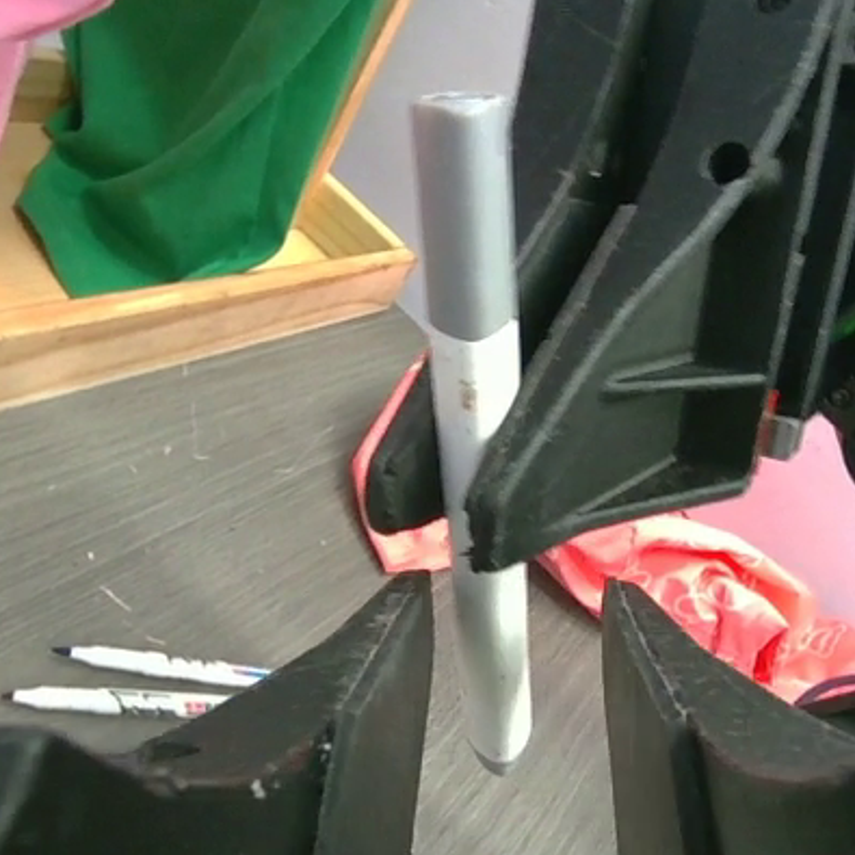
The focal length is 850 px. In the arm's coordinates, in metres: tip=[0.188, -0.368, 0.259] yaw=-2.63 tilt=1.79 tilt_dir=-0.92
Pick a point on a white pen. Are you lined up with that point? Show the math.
White pen: at (462, 130)
Spot straight below the gripper: (514, 592)
Offset right in the picture: about -0.046 m
Offset up in the picture: about -0.003 m
Picture right, in the arm's axes = (cos(yaw), sin(yaw)) = (cos(-2.63), sin(-2.63)) = (-0.872, -0.490)
Picture up, in the arm's axes = (-sin(yaw), cos(yaw)) = (0.490, -0.872)
Move = offset right * picture right + offset up * picture up = -0.046 * (-0.872, -0.490) + (-0.003) * (0.490, -0.872) = (0.039, 0.025) m
Goal = tip + move = (0.188, -0.368) + (0.039, 0.025) = (0.227, -0.343) m
Distance to move = sqrt(0.039^2 + 0.025^2) = 0.046 m
Lined up (within 0.02 m)? 0.046 >= 0.02, so no
